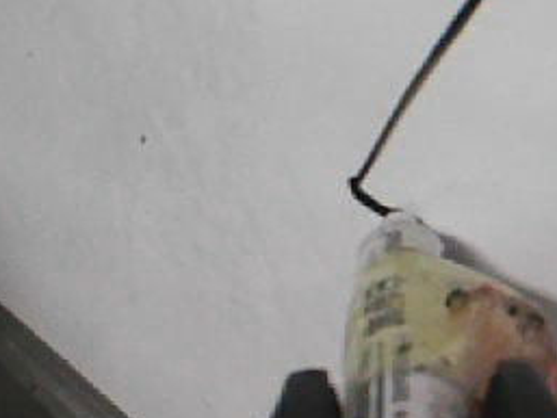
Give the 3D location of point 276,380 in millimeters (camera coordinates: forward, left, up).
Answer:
(248, 0, -39)

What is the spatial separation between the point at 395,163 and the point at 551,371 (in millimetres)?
69

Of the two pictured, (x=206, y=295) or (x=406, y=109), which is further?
(x=206, y=295)

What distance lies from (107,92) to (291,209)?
0.257ft

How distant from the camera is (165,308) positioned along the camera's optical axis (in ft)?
0.929

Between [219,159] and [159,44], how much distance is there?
0.033 metres

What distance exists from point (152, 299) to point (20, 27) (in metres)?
0.090

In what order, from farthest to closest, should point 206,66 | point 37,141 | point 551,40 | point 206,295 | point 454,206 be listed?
point 37,141 → point 206,295 → point 206,66 → point 454,206 → point 551,40

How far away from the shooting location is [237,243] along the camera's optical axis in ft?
0.814

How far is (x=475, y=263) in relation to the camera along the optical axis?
185 mm

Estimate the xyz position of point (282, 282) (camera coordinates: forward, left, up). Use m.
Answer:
(0.236, -0.001, -0.016)

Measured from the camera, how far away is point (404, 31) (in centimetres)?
18.6

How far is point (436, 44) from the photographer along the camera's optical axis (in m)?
0.180

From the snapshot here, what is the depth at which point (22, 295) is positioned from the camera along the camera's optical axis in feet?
1.188

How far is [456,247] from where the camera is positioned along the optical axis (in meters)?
0.188

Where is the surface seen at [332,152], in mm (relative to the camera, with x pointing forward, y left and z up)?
(211, -11, 11)

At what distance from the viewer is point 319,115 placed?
0.212m

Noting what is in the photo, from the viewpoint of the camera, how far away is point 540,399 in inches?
4.03

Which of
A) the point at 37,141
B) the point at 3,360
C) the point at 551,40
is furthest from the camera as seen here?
the point at 3,360

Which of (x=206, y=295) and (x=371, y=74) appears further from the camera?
(x=206, y=295)

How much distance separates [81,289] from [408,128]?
0.159 m
